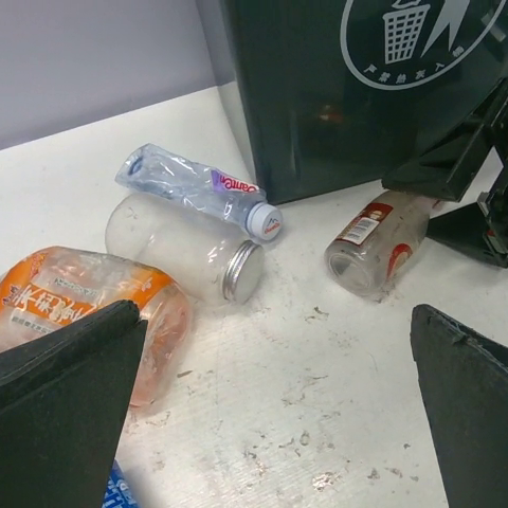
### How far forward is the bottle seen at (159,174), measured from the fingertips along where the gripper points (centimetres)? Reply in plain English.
The bottle seen at (159,174) is 27.9 cm ahead.

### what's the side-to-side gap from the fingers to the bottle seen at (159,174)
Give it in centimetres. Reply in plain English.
Something like 13.1 cm left.

